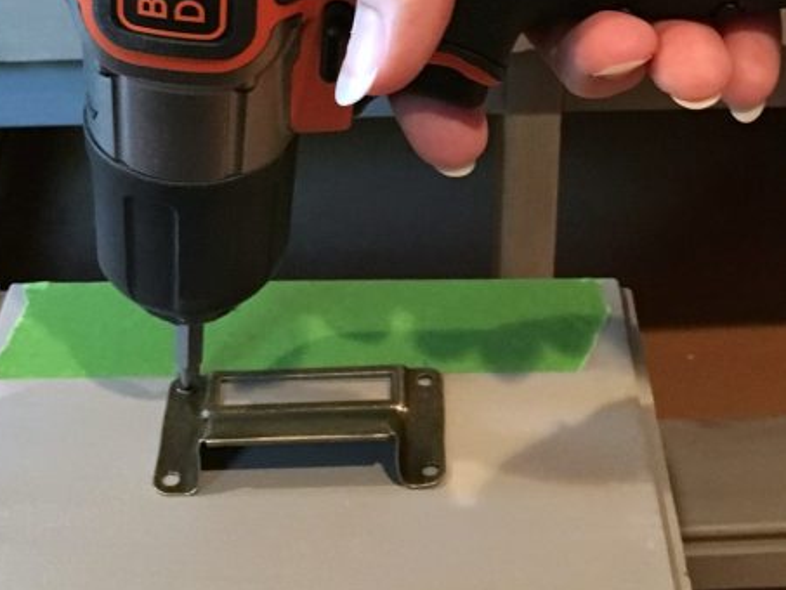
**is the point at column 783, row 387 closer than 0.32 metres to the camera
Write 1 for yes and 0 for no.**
0

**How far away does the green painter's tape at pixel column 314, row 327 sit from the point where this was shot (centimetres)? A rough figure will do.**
51 centimetres

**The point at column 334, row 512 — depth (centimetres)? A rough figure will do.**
45 centimetres

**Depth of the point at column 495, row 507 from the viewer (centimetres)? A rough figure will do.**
45 centimetres

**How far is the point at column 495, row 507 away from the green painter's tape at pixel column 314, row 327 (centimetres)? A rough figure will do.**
8 centimetres

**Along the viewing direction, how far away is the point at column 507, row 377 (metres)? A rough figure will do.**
0.49 metres

